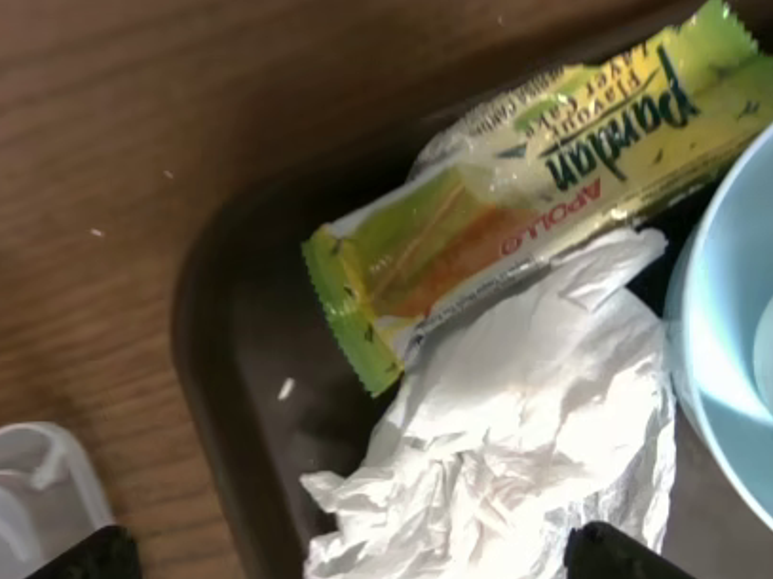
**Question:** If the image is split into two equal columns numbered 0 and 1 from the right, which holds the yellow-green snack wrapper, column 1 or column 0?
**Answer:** column 0

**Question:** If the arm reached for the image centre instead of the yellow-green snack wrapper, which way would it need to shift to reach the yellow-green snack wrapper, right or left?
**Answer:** right

